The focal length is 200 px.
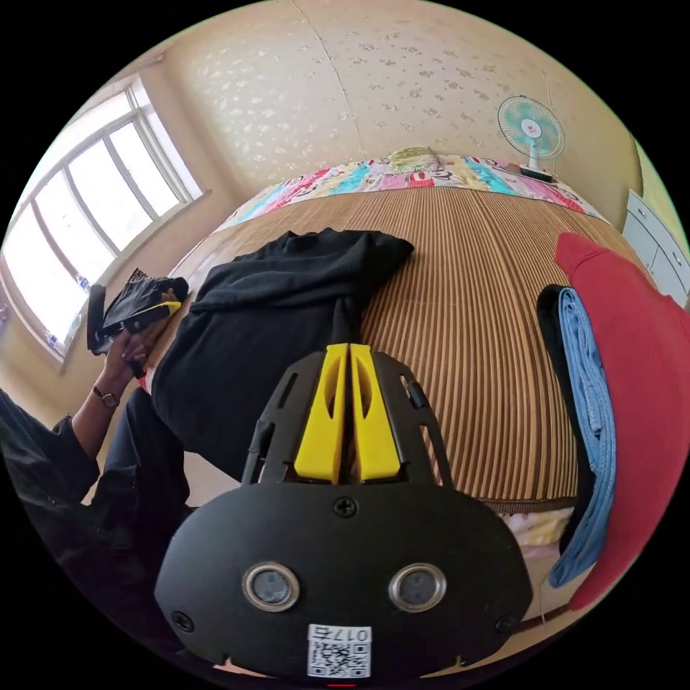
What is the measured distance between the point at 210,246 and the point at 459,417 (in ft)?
4.354

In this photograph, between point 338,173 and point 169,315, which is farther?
point 338,173

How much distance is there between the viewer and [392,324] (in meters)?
0.295

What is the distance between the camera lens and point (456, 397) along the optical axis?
214 millimetres

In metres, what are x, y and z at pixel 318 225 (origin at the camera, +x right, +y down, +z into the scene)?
(-0.079, -0.415, 0.591)

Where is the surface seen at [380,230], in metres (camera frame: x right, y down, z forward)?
(0.101, -0.317, 0.471)

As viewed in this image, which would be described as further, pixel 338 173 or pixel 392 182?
pixel 338 173

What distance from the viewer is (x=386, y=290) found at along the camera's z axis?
0.339 metres

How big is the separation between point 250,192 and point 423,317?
7.752 feet

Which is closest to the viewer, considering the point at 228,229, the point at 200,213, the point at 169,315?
the point at 169,315

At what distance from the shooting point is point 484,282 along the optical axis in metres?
0.294

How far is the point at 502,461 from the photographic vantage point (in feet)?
0.523

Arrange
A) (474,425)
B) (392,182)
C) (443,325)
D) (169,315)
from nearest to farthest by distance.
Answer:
(474,425), (443,325), (169,315), (392,182)

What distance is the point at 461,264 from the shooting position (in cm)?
32.7

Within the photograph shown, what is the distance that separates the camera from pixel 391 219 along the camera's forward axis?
0.495 m

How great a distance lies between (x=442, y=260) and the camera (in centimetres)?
34.7

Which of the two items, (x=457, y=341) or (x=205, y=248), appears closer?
(x=457, y=341)

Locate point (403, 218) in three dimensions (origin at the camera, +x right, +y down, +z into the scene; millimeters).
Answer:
(172, -373, 481)

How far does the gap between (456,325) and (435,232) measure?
0.293 meters

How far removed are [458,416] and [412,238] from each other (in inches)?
15.71

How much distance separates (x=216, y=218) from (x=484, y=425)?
245.0cm

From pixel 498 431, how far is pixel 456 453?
0.057m

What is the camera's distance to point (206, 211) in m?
1.453
